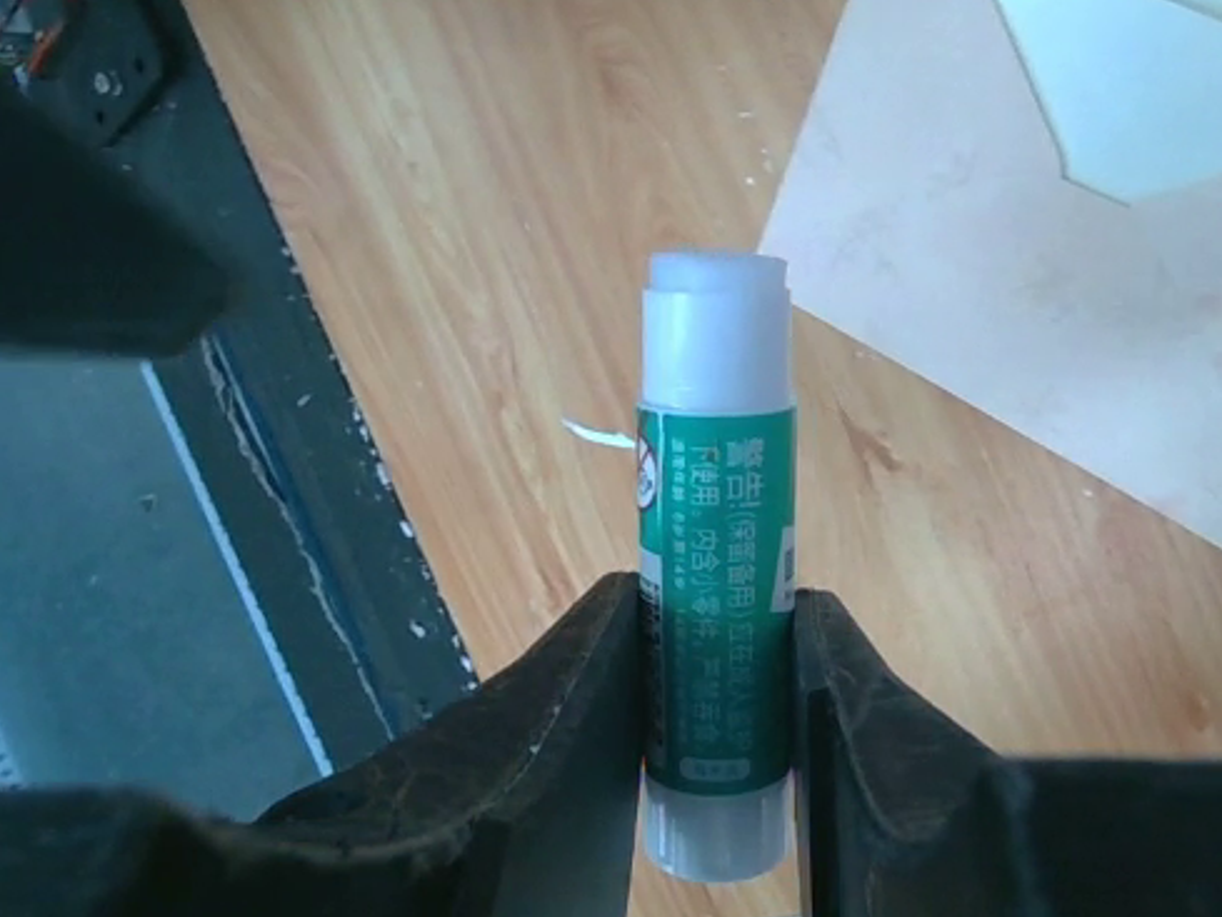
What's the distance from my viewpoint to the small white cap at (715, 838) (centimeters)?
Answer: Measured from the camera, the small white cap at (715, 838) is 13.3 centimeters away.
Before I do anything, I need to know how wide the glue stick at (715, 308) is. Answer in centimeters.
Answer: The glue stick at (715, 308) has a width of 1.8 centimeters.
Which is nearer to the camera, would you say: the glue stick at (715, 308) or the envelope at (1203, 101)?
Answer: From the camera's viewpoint, the closer of the glue stick at (715, 308) and the envelope at (1203, 101) is the glue stick.
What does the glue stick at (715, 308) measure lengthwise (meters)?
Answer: The estimated length of the glue stick at (715, 308) is 0.077 meters.
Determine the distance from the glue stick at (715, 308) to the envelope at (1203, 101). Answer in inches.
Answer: Between the glue stick at (715, 308) and the envelope at (1203, 101), the distance is 6.8 inches.
